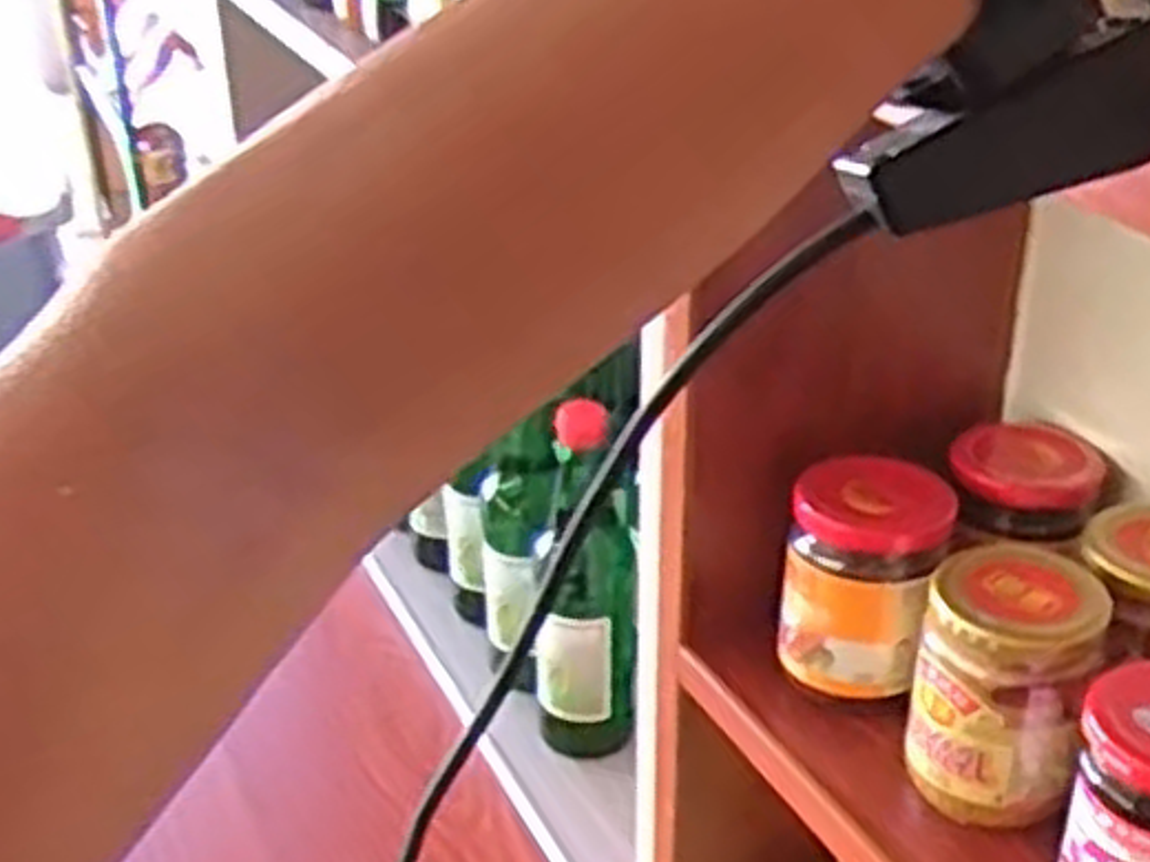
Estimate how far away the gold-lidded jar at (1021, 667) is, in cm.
53.5
